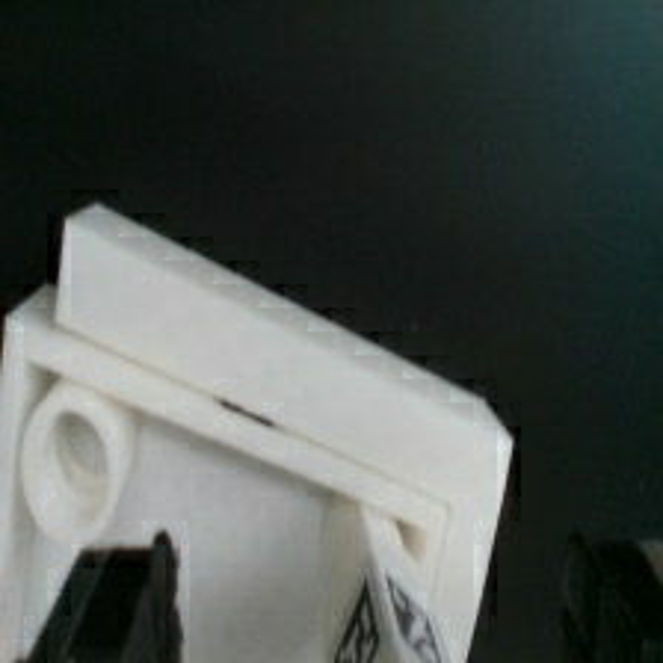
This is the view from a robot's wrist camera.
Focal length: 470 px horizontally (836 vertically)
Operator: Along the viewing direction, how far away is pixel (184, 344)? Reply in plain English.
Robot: Pixel (184, 344) sits 6.5 inches from the camera.
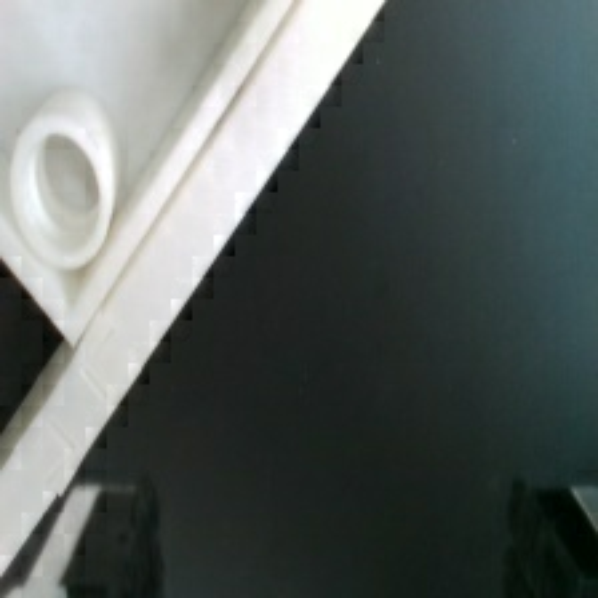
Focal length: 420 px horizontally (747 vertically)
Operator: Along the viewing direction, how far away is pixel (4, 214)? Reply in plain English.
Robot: Pixel (4, 214) sits 6.0 inches from the camera.
